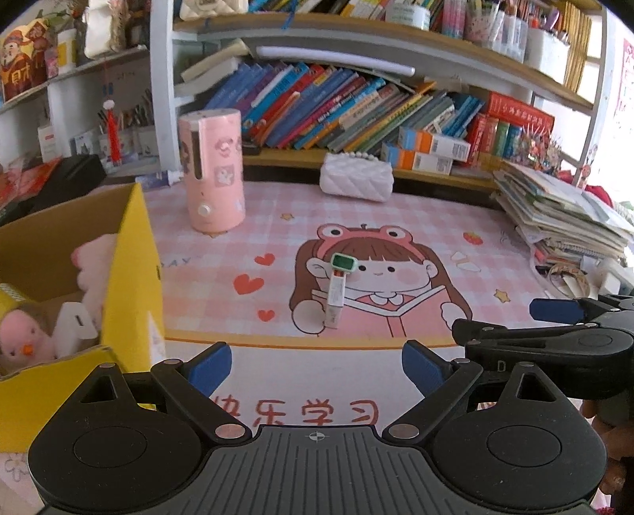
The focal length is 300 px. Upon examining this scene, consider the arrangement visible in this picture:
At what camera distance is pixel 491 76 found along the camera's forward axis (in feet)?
1.81

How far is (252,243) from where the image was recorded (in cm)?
37.8

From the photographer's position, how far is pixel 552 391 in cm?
6.2

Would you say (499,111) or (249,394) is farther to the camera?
(499,111)

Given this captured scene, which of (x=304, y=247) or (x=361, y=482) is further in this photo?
(x=304, y=247)

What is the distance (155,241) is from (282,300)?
214 mm

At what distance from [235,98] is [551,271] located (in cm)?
66.4

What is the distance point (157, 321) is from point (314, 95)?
0.50m

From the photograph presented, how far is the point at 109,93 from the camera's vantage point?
2.031 feet

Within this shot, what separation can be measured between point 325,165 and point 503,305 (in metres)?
0.34

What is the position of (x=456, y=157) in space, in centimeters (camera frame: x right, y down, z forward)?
(27.9, -23.4, 52.1)

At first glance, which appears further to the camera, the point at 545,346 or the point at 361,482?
the point at 545,346

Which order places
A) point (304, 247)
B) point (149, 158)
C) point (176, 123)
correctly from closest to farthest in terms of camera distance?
point (304, 247) < point (176, 123) < point (149, 158)

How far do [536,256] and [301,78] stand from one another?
1.792 feet

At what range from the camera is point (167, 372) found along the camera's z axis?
0.08m

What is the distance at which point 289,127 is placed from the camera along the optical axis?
55.2 cm

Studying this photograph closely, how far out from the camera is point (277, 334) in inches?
10.59

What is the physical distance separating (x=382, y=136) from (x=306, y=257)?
35.2 cm

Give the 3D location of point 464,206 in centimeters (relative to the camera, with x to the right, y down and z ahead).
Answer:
(29.5, -13.5, 53.7)

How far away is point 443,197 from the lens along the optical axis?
563 millimetres

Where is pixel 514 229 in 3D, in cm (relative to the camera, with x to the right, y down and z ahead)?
(38.6, -8.6, 48.5)

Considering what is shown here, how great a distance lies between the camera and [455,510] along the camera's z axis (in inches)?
1.35

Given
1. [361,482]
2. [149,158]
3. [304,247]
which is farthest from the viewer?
[149,158]
